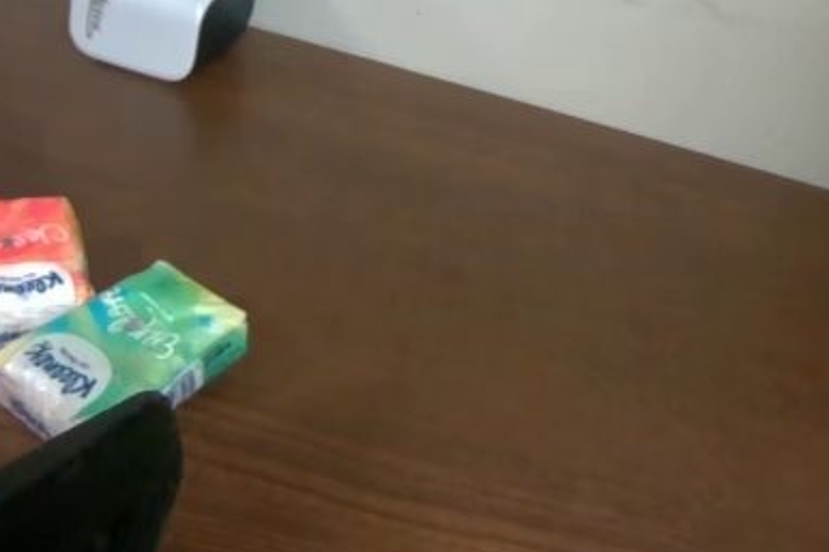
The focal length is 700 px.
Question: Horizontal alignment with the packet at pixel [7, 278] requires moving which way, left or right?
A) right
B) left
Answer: B) left

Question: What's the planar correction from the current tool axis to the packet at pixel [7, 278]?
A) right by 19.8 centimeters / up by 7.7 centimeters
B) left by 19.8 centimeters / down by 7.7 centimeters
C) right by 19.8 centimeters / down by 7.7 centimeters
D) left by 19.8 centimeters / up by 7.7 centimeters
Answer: B) left by 19.8 centimeters / down by 7.7 centimeters

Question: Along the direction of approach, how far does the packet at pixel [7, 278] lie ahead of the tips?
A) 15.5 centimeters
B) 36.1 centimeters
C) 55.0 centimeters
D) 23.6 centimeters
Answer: A) 15.5 centimeters

